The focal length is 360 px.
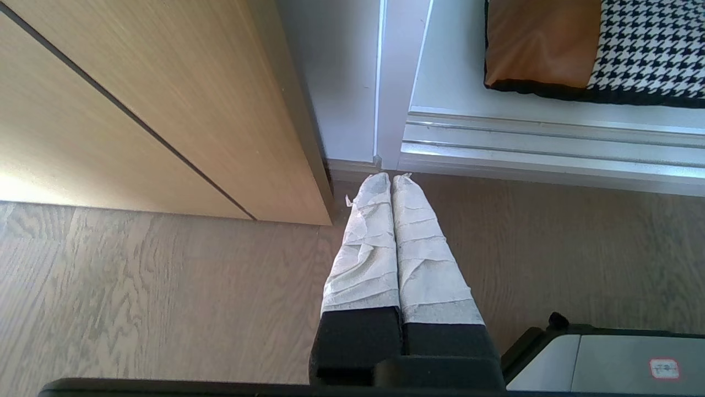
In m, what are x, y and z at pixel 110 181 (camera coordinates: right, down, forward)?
(-0.365, -0.030, 0.537)

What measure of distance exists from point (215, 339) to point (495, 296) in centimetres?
52.1

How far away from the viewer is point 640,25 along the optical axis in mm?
598

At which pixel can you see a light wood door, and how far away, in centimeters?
[138, 100], 30.8 centimeters

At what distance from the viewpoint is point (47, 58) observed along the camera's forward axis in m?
0.264

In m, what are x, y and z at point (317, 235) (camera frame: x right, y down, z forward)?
(-0.071, 0.066, 0.707)

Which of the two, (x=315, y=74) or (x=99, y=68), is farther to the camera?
(x=315, y=74)

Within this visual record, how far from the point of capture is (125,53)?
0.250 m

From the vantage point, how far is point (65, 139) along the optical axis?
400 mm

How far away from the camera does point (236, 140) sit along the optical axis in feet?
1.201

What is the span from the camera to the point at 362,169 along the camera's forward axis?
0.702m

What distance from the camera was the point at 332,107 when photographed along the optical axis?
51.4 centimetres

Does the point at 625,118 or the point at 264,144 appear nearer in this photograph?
the point at 264,144

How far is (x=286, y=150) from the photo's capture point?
377 mm

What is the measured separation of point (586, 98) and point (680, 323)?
1.459 feet

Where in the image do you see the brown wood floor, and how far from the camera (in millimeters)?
(166,304), 669 millimeters

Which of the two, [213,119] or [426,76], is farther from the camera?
[426,76]

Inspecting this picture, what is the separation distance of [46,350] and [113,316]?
12.7 centimetres

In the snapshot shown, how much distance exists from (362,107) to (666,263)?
2.172 ft
